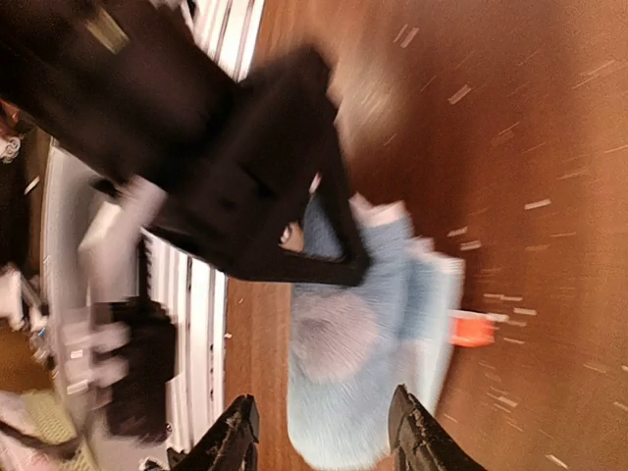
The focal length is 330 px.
need distance point (354, 318) to point (517, 174)
a) 0.217 m
b) 0.116 m
c) 0.406 m
b
need distance point (55, 75) to point (30, 272)
a) 0.289 m
b) 0.492 m
c) 0.839 m
c
need distance point (254, 86) to point (88, 60)
a) 0.036 m
b) 0.052 m
b
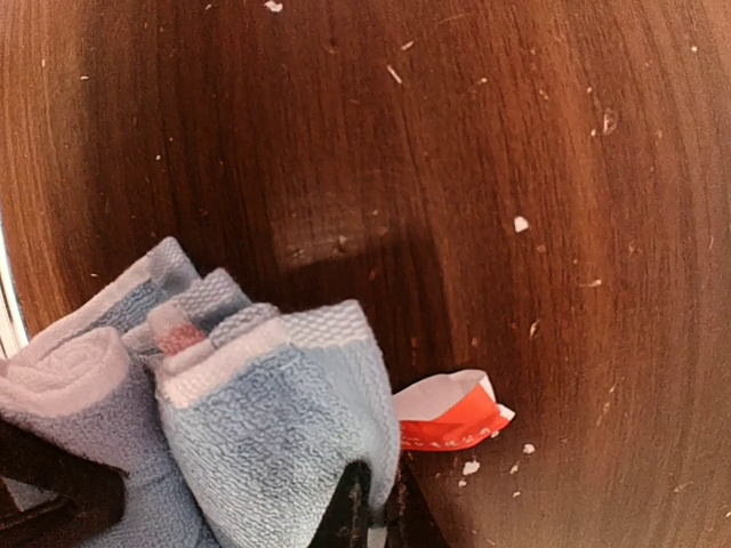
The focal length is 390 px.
need distance point (665, 395) to point (418, 467)
a) 0.065 m
b) 0.034 m
a
need distance point (133, 532) to point (433, 476)
a) 0.027 m
b) 0.138 m
c) 0.047 m
d) 0.080 m
d
need distance point (295, 357) to point (539, 323)
a) 0.050 m
b) 0.008 m
c) 0.027 m
d) 0.014 m
a
